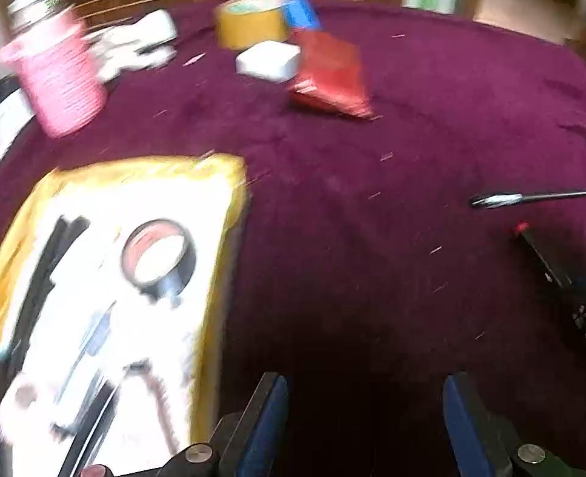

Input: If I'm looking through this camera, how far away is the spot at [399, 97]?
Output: It's roughly 37.5 centimeters from the lens.
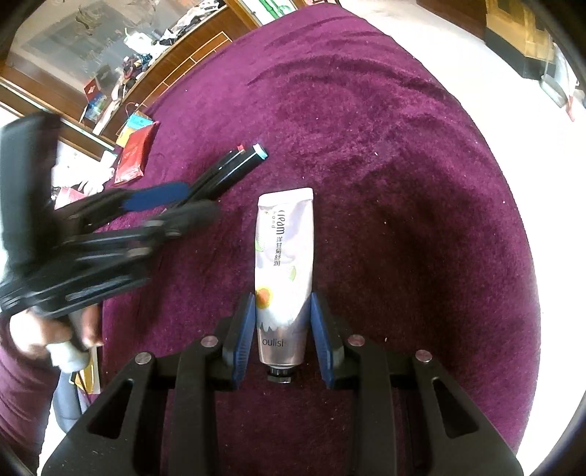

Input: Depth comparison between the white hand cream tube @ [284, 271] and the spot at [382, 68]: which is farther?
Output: The spot at [382, 68] is the more distant one.
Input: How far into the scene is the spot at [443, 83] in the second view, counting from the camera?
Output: Estimated at 11.4 centimeters.
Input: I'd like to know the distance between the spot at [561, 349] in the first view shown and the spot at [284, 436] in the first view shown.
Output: Close to 19.9 centimeters.
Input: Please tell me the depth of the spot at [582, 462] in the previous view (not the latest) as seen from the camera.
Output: Its depth is about 15.4 centimeters.
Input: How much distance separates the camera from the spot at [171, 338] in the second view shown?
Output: Roughly 18.3 centimeters.
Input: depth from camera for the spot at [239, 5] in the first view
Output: About 45.5 centimeters from the camera.
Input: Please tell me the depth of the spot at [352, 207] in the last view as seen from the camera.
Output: The camera is 13.2 centimeters from the spot at [352, 207] in the last view.
